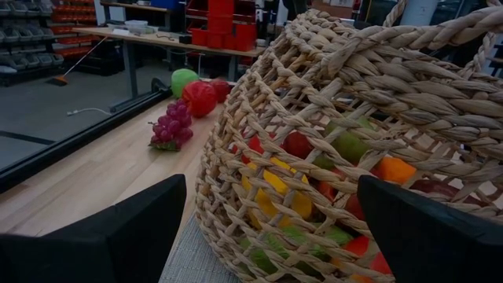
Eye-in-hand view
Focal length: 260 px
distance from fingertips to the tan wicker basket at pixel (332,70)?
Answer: 77 mm
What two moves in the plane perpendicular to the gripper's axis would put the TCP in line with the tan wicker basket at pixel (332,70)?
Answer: right: 34 mm; up: 45 mm
